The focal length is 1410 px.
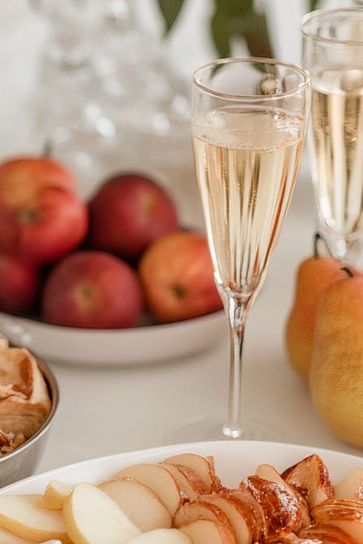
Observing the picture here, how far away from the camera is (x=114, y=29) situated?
143cm

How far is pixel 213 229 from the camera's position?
87 cm

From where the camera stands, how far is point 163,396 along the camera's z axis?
1.05m

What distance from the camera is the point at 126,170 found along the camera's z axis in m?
1.38

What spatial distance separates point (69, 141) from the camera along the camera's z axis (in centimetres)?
140

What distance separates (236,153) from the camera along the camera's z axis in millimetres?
832

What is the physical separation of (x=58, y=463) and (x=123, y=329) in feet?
0.48

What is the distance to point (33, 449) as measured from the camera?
2.77 ft

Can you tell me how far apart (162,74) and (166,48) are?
0.18 m

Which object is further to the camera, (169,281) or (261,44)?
(261,44)

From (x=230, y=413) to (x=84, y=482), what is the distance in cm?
17

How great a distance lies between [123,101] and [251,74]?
579 mm

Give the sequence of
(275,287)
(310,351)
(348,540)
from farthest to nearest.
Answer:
1. (275,287)
2. (310,351)
3. (348,540)

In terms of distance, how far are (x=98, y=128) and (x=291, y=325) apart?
1.49ft

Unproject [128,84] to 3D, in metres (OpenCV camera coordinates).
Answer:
(-0.05, -0.19, 1.45)

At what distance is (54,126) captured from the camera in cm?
143

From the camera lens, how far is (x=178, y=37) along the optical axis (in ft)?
5.55

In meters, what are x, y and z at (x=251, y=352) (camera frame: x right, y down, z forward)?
(0.05, 0.06, 1.11)

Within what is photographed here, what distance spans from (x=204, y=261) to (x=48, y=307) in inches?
4.9

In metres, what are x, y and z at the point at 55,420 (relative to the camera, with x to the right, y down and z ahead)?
(-0.09, 0.11, 1.01)

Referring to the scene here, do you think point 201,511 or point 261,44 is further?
point 261,44

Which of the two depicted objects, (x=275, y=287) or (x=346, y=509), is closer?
(x=346, y=509)

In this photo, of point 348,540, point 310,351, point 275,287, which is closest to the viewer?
point 348,540
